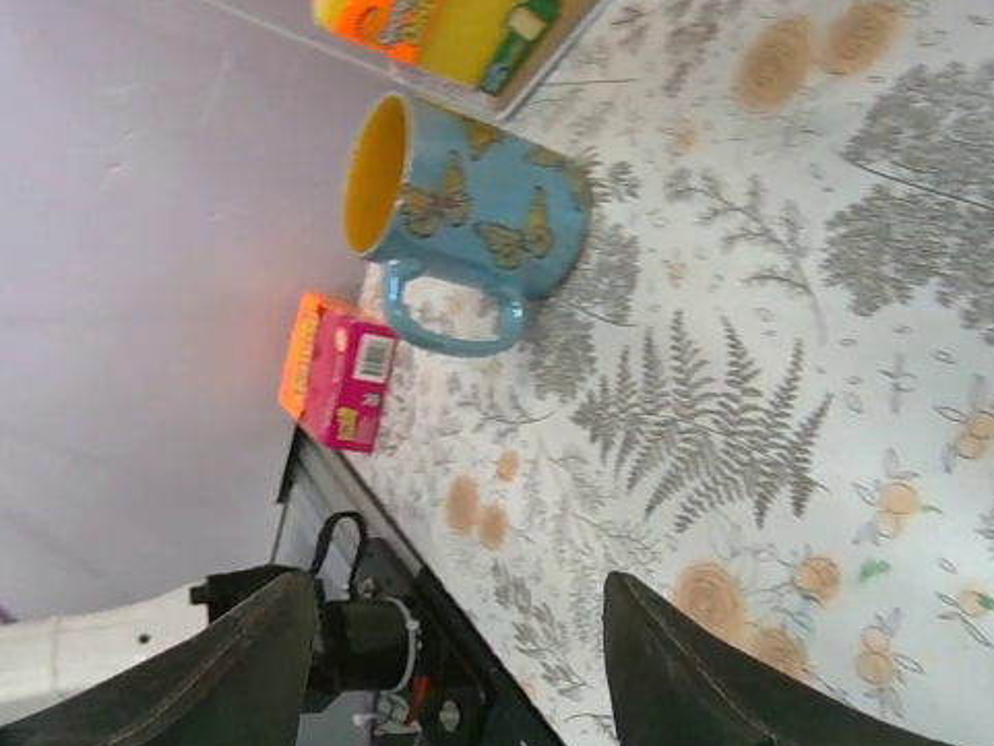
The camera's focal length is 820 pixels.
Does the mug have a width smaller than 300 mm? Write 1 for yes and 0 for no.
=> 1
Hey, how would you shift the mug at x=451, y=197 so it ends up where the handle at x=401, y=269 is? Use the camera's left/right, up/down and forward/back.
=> left by 26 mm, down by 31 mm, forward by 21 mm
